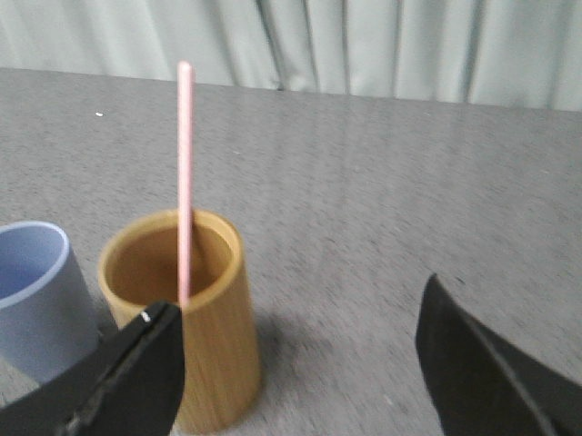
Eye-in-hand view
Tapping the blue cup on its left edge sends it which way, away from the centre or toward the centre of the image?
toward the centre

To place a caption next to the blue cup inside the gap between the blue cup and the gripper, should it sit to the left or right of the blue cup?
right

